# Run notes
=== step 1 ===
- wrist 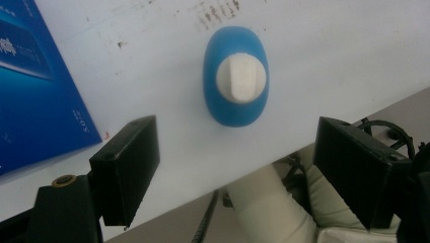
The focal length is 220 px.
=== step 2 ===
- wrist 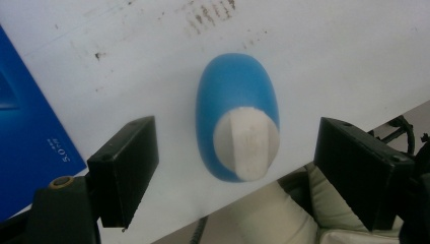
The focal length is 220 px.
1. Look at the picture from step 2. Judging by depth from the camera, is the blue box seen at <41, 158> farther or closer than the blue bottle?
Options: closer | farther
farther
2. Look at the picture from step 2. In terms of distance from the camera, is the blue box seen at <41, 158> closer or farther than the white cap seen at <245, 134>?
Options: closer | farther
farther
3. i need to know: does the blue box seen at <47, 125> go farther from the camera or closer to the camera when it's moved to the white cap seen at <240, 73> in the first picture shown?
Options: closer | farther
closer
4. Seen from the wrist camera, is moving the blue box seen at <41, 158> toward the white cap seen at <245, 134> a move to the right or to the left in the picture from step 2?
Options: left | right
right
